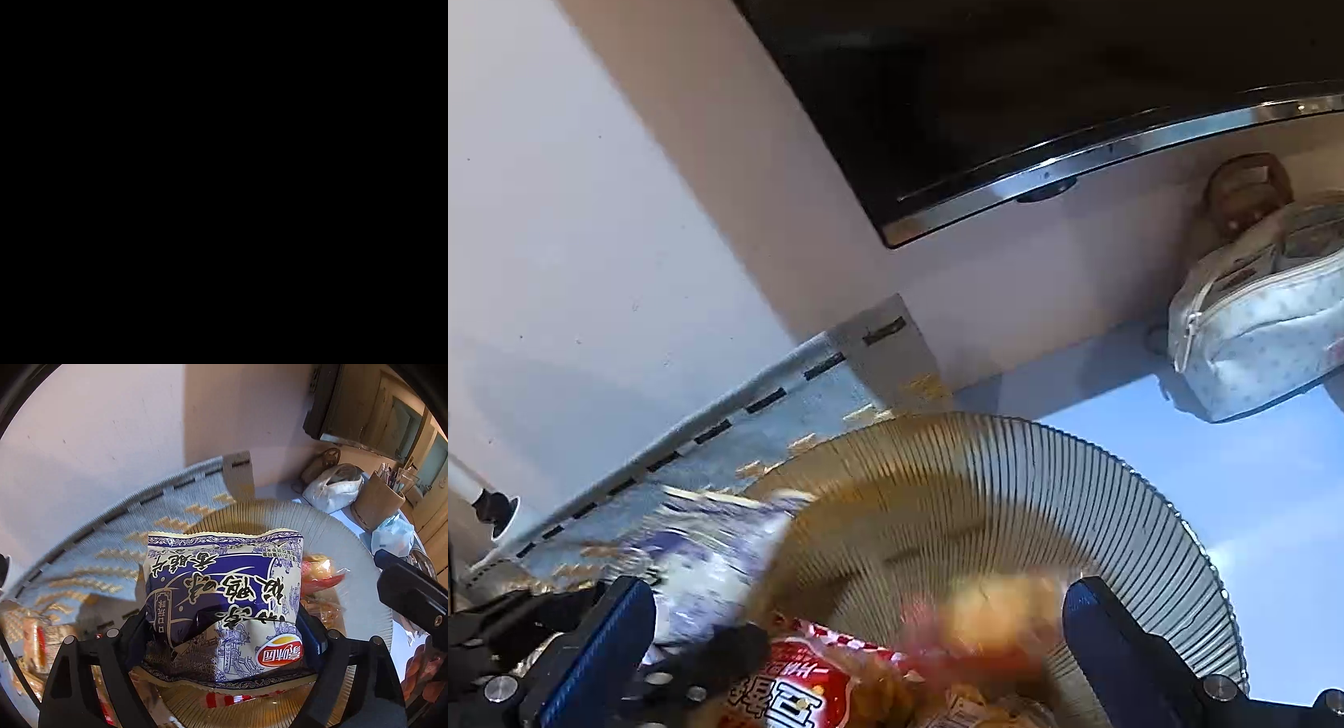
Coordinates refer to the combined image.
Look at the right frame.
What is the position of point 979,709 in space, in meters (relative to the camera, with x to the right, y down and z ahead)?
(0.034, 0.125, 0.148)

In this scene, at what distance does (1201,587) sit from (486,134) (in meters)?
0.41

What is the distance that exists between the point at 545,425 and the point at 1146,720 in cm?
43.0

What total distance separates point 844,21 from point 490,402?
39.2cm

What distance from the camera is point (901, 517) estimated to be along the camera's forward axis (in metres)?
0.26

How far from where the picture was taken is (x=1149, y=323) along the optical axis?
0.32 m

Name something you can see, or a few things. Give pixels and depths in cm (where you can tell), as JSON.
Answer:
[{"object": "table", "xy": [1290, 515]}, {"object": "red packet", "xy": [801, 716], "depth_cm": 15.1}]

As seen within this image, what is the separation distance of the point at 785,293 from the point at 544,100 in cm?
19.6

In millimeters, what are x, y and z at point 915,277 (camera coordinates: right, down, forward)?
(13, -52, 299)

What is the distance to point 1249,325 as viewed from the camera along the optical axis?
0.20 m

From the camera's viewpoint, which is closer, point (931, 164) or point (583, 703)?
point (583, 703)

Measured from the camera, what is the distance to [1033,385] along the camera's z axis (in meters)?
0.33

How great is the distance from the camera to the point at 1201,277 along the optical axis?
0.761 ft

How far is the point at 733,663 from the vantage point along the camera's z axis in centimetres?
14.4

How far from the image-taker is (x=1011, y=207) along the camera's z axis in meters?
0.28

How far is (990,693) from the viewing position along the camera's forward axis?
15.7 cm

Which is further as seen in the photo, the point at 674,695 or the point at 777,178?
the point at 777,178
